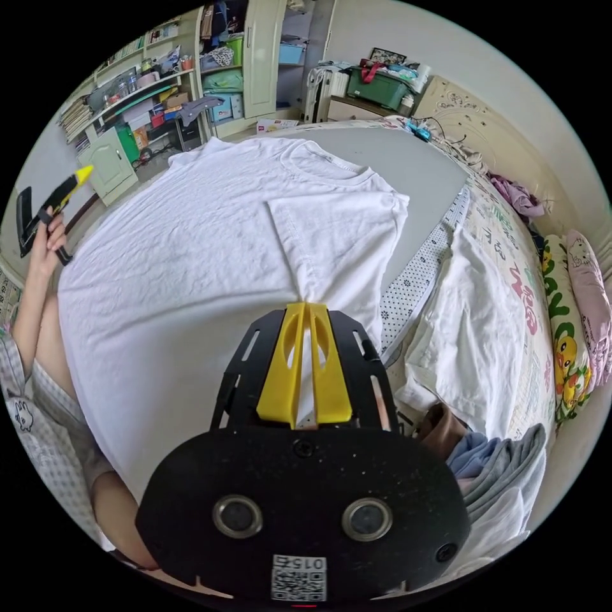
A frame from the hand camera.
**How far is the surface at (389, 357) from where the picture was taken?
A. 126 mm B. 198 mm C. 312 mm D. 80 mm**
B

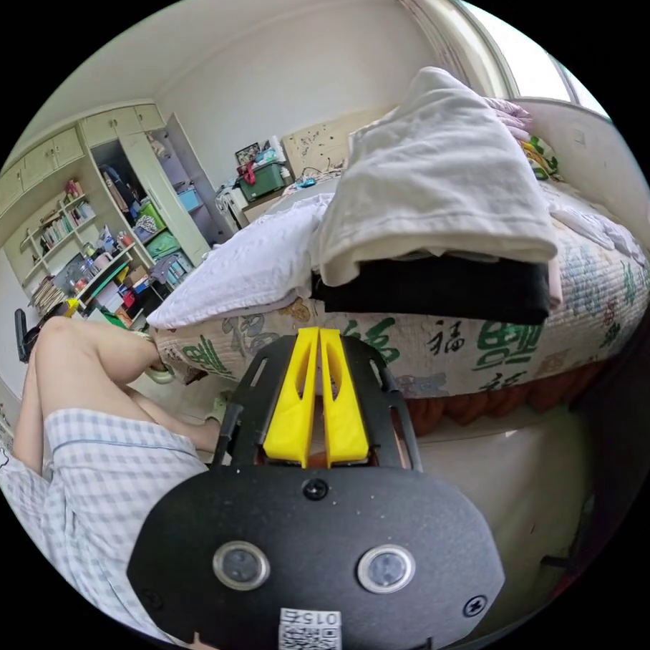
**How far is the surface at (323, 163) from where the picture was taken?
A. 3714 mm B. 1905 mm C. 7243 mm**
B

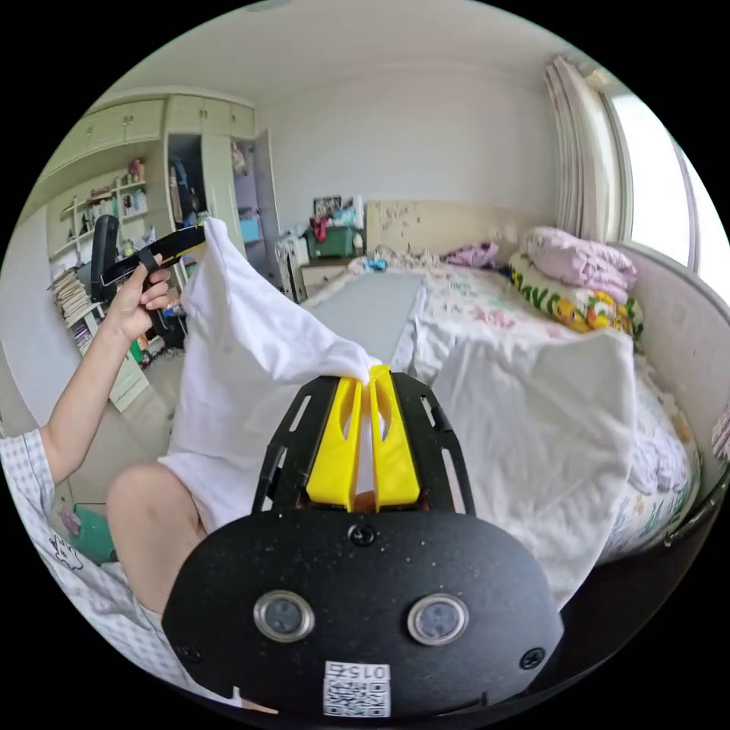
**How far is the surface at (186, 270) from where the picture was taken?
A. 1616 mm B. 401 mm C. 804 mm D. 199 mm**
A

